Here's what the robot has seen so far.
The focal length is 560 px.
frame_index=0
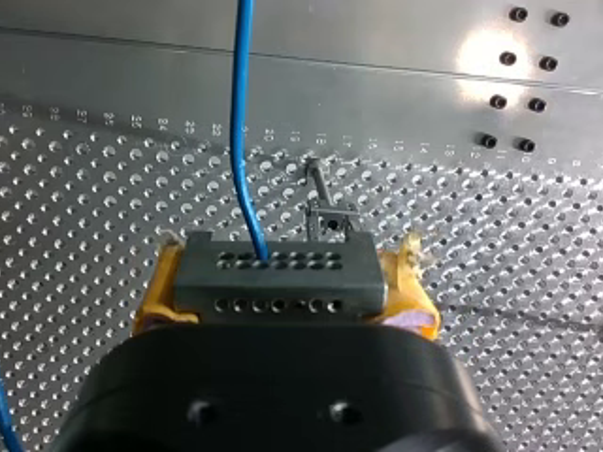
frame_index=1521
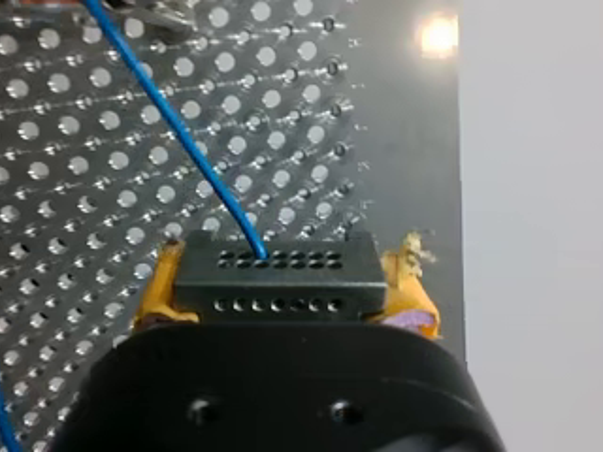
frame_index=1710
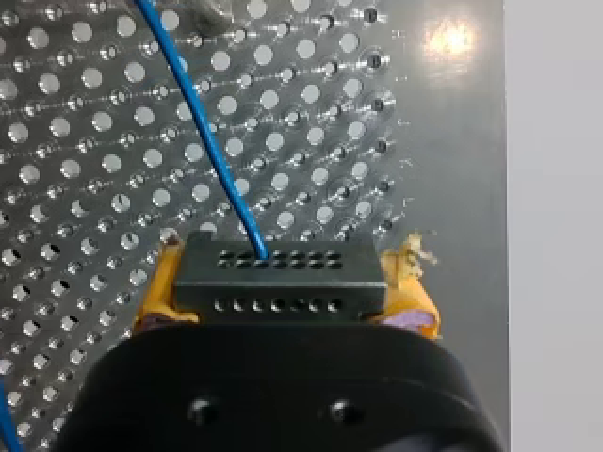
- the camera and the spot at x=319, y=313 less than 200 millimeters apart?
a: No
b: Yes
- b
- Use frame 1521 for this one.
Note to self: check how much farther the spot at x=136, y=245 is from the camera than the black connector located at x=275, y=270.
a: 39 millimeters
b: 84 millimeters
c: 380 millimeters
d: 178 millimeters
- d
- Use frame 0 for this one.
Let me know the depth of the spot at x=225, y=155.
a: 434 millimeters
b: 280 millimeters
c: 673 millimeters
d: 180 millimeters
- a
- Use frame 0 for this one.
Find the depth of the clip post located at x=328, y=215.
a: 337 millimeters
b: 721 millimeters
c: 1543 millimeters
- a
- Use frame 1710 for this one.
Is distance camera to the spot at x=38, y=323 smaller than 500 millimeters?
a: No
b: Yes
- b
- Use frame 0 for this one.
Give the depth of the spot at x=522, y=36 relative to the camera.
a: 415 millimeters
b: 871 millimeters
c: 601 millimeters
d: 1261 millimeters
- a
